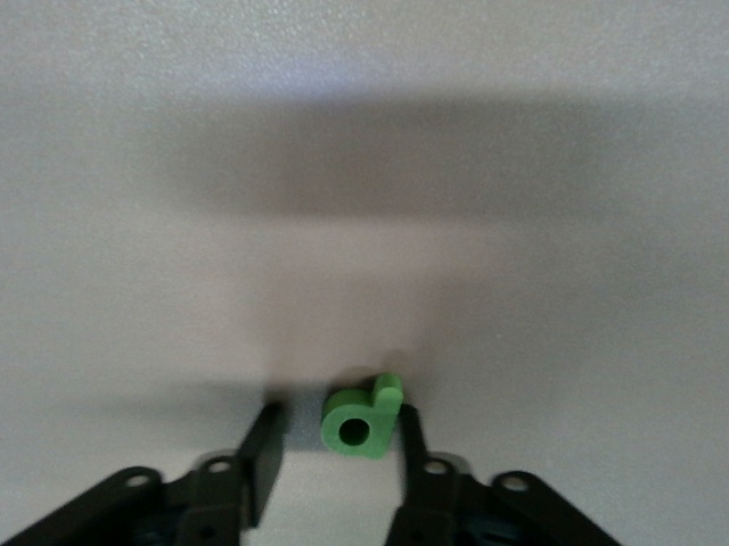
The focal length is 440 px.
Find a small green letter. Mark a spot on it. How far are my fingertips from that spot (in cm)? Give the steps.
Where the fingertips would meet: pixel (340, 444), depth ≈ 16.4 cm
Small green letter: pixel (358, 418), depth ≈ 15.4 cm
Forward = object depth - fingertip depth = 15.4 - 16.4 = -1.0 cm
Right of the fingertips ≈ 0.7 cm
Down from the fingertips ≈ -1.3 cm
Distance = √(forward² + right² + down²) = √((-1.0)² + 0.7² + (-1.3)²) = 1.8 cm
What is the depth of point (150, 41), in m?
0.109
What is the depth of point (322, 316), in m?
0.141
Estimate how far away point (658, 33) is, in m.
0.110
